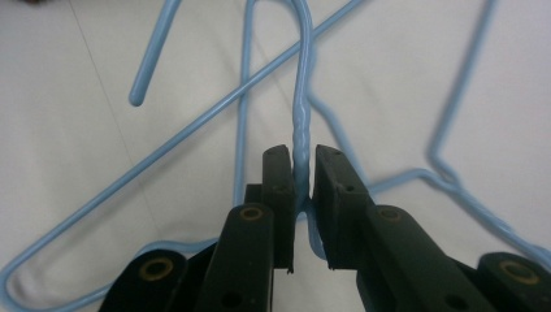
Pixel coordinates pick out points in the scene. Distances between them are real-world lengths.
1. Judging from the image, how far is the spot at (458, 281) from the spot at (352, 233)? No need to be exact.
1 inch
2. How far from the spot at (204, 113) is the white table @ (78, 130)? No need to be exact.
3 inches
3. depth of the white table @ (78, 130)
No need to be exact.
6 inches
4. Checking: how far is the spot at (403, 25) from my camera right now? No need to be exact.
7 inches
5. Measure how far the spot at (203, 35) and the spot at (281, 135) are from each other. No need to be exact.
3 inches
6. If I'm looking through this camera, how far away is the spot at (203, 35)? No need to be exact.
6 inches
